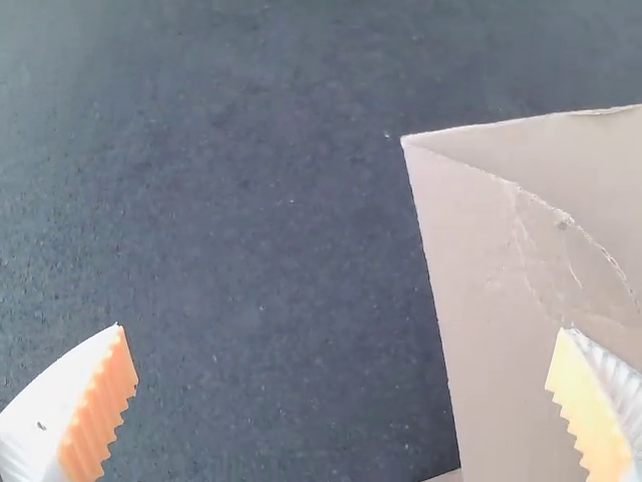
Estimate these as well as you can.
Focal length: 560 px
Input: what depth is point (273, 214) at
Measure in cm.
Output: 31.1cm or so.
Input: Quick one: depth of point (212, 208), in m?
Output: Maybe 0.310m.
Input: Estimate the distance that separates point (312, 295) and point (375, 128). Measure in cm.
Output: That's roughly 11.6cm.
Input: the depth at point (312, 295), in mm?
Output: Maybe 295mm.
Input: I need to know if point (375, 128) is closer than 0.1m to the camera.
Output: No.
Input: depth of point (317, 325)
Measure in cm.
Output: The camera is 28.9cm from point (317, 325).
